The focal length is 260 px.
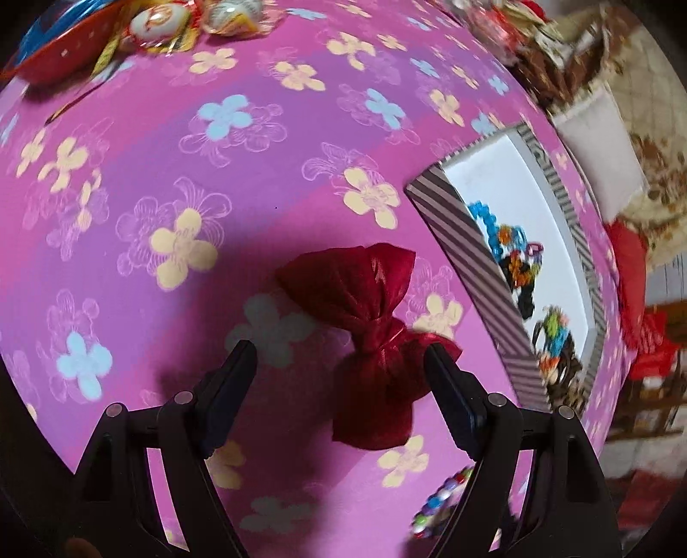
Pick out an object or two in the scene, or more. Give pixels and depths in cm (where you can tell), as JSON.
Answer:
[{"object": "striped box", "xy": [472, 266], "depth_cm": 15.7}, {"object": "bracelet", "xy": [442, 497]}, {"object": "dark red fabric bow", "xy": [364, 326], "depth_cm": 11.8}, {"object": "red bowl", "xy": [56, 55]}]

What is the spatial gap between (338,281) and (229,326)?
57mm

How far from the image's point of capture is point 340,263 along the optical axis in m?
0.115

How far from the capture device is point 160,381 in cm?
10.1

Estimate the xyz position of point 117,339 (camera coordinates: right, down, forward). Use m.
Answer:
(-0.112, 0.029, 0.096)

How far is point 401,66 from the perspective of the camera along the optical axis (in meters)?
0.200

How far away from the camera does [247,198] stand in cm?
13.1

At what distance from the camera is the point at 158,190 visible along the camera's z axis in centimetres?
11.3

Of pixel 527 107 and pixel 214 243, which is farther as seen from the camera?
pixel 527 107

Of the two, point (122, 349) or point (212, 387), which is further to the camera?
point (122, 349)

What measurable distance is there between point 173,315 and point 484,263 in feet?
0.576

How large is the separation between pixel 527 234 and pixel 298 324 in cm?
24.2

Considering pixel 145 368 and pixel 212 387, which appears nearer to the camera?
pixel 212 387

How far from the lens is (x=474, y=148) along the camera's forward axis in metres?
0.175

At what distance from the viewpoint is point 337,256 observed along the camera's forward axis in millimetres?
117

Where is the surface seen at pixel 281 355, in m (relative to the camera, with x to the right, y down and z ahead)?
(-0.029, 0.037, 0.125)

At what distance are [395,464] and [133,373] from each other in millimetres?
160

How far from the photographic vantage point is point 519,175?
235 mm
